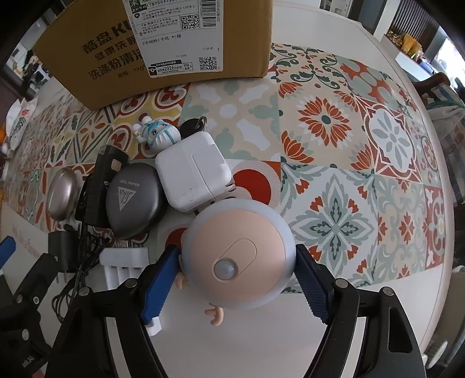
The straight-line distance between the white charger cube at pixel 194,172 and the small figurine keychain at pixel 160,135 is 0.044 m.
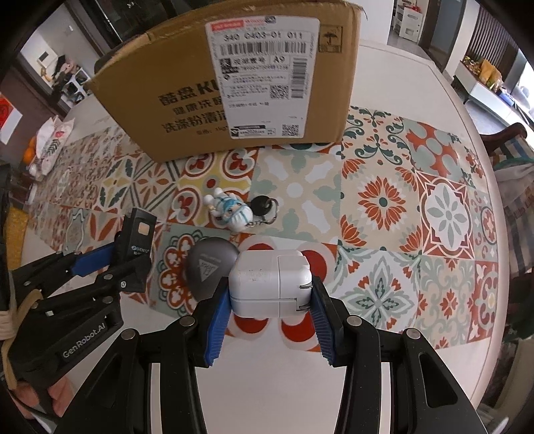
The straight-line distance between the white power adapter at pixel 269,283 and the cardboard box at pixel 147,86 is 0.179 m.
